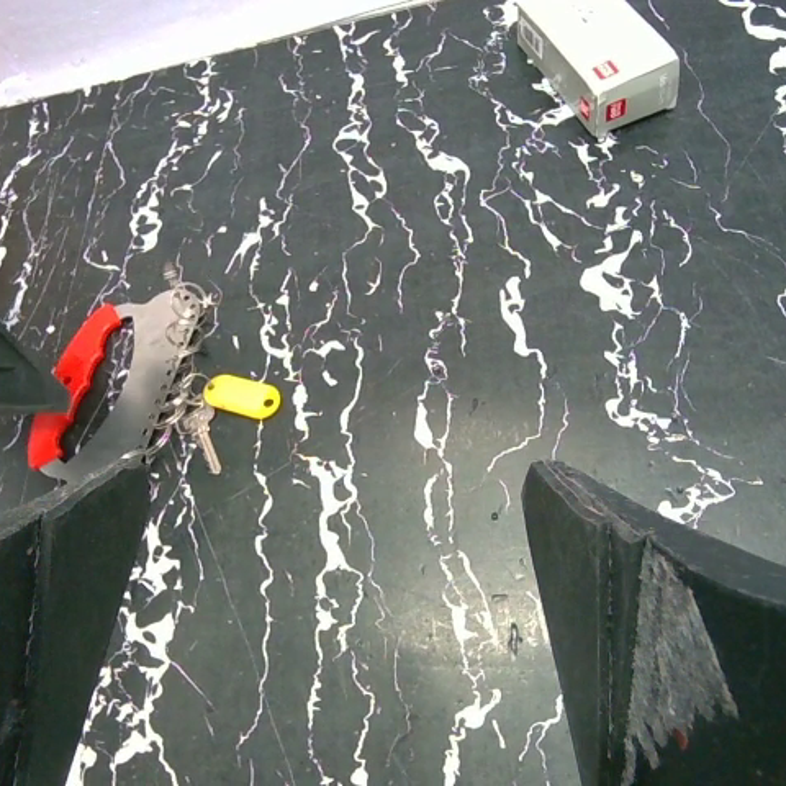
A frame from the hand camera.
the yellow tag separation from fingertips ... 23.1 centimeters
the key at (202, 416) separation from fingertips ... 24.8 centimeters
the white box at (609, 66) separation from fingertips ... 35.2 centimeters
